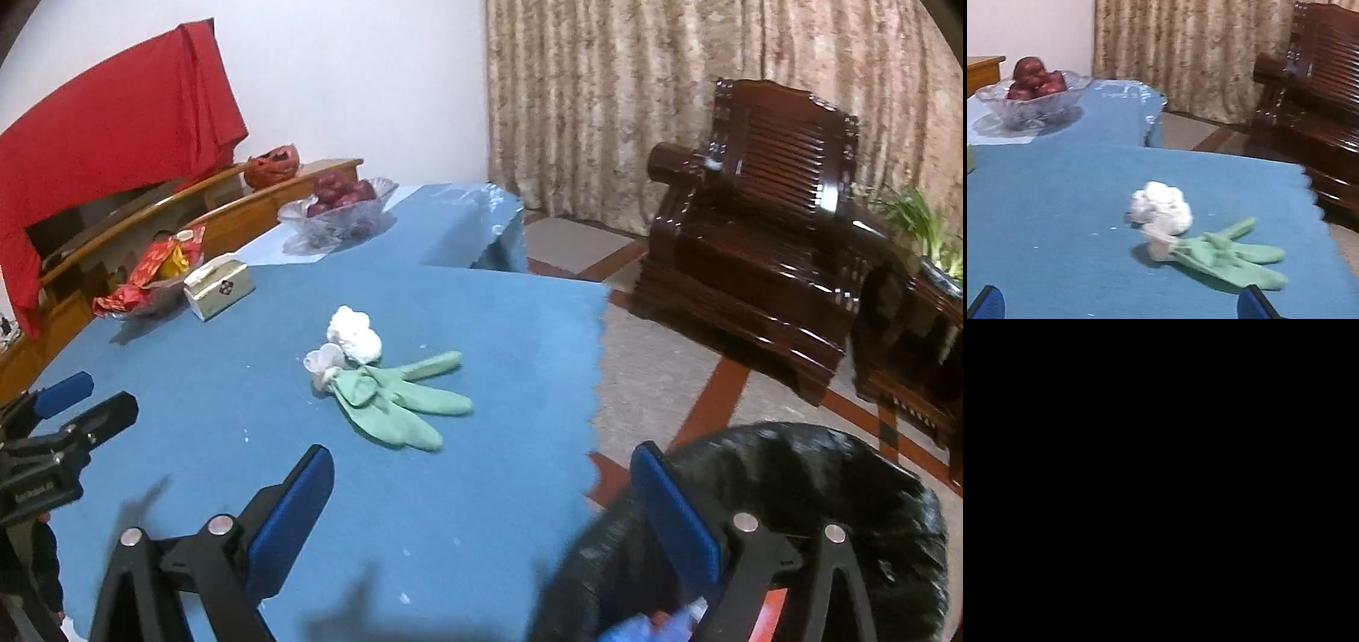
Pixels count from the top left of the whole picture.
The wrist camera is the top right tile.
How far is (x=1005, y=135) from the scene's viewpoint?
612mm

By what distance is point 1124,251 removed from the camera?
13.00 inches

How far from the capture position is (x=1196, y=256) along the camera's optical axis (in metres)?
0.300

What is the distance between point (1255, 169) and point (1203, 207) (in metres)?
0.147

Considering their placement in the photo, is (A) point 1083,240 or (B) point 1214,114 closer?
(A) point 1083,240

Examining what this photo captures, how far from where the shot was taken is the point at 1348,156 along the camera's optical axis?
116.0cm

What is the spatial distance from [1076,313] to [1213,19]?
219.4cm

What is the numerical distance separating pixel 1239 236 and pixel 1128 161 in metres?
0.226

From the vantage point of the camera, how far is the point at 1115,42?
2.448 m

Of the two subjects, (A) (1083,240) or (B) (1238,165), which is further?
(B) (1238,165)

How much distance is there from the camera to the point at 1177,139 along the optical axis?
1.956 m

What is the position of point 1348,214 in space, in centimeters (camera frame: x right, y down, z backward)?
(90.9, 22.3, -130.6)

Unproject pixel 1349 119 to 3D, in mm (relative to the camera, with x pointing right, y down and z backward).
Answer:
(1089, -268, -1579)

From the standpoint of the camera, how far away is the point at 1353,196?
1.179 m

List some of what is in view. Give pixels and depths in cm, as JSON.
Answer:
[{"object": "crumpled tissue", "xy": [1163, 207], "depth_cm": 35.1}, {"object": "blue tablecloth", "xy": [1018, 280], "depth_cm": 27.5}, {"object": "green glove", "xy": [1231, 262], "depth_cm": 30.5}]

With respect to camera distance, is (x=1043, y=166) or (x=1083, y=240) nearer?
(x=1083, y=240)

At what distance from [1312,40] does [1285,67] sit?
65.6 centimetres

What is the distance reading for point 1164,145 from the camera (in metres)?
1.858
